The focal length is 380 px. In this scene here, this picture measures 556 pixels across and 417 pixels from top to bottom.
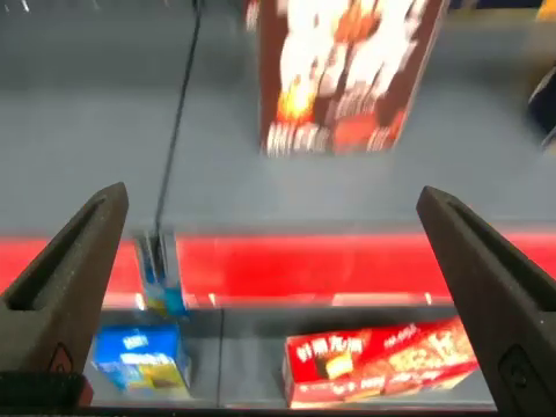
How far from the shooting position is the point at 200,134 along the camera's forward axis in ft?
0.837

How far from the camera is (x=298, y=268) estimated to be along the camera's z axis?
222mm

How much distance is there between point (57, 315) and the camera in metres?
0.073

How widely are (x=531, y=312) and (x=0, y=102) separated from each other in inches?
13.30

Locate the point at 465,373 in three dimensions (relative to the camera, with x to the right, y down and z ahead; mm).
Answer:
(231, 205, 485)

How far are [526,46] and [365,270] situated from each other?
0.800 feet

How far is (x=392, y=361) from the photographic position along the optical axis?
1.498 ft

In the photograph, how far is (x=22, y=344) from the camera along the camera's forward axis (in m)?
0.064

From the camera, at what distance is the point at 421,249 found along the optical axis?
0.215 meters

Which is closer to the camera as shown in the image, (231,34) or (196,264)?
(196,264)

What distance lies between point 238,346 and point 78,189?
0.390 metres

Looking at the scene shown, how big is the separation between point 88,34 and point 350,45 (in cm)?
25.1

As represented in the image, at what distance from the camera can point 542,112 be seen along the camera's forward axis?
25.9cm

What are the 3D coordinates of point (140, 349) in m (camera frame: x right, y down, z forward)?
(-0.163, 0.167, 0.435)

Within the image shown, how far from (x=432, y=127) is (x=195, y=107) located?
166 millimetres

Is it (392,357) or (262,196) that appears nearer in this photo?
(262,196)

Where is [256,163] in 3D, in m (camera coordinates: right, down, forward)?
(-0.014, -0.028, 0.241)

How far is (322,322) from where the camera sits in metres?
0.563

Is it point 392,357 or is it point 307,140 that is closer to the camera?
point 307,140

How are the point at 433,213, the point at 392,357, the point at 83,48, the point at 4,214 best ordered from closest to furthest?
the point at 433,213 → the point at 4,214 → the point at 83,48 → the point at 392,357

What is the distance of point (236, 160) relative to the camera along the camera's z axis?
0.243 m

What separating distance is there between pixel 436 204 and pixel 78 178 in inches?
8.17

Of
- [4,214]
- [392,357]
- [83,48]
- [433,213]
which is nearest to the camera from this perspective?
[433,213]
